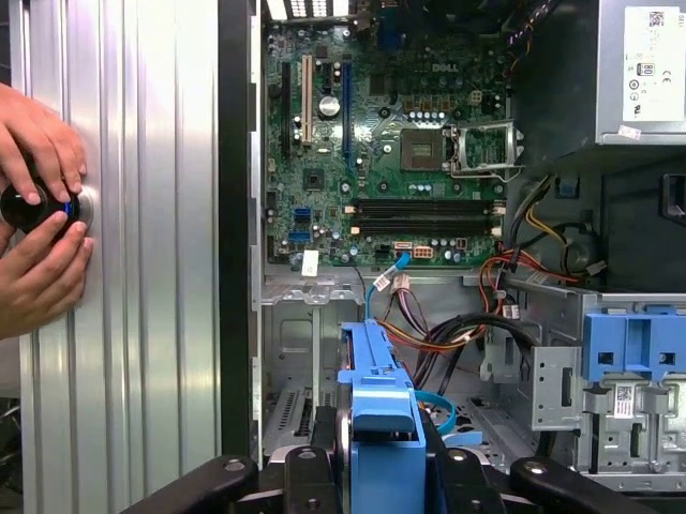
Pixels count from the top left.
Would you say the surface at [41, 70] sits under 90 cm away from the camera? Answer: Yes
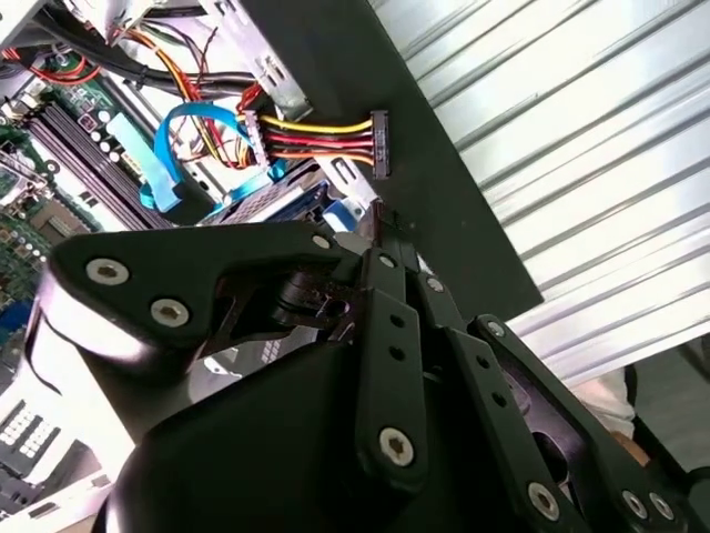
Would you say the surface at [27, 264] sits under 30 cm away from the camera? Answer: No
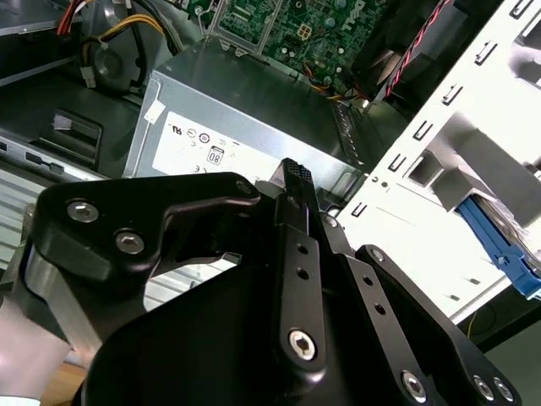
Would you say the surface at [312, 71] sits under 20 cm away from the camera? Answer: No
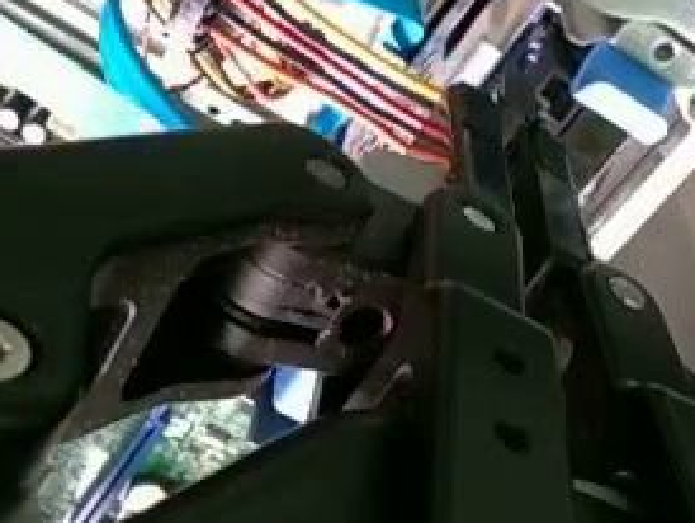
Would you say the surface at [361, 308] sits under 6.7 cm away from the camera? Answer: No
